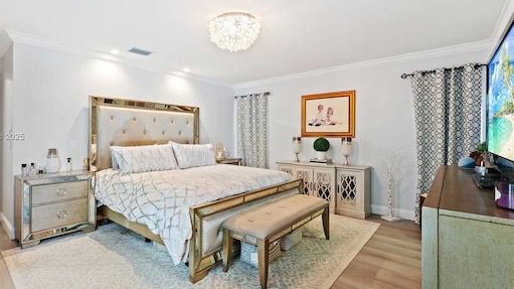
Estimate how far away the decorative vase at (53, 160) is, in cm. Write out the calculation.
Edge pixels: (52, 148), (52, 173)
Real span ≈ 31.9 cm
Span in pixels = 173 - 148 = 25 px
Focal length ≈ 270 px
Distance = focal length * real span / span in pixels = 270 * 31.9 / 25 = 344.5 cm
